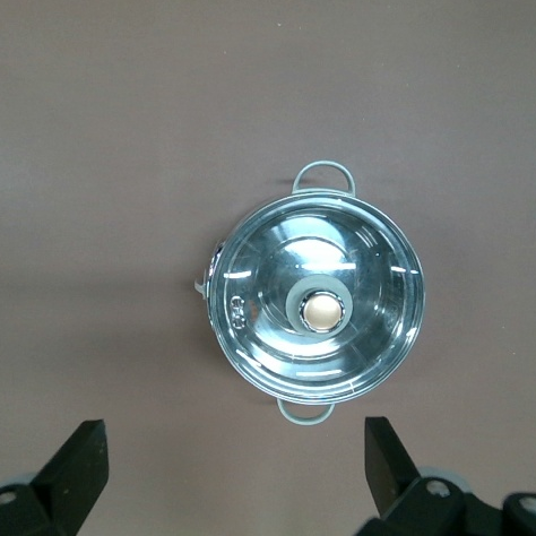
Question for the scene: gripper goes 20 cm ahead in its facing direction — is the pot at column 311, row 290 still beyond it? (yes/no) Yes
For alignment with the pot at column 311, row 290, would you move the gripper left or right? Right
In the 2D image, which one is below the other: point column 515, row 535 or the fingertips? Point column 515, row 535
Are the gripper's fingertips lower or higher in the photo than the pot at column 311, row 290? Lower
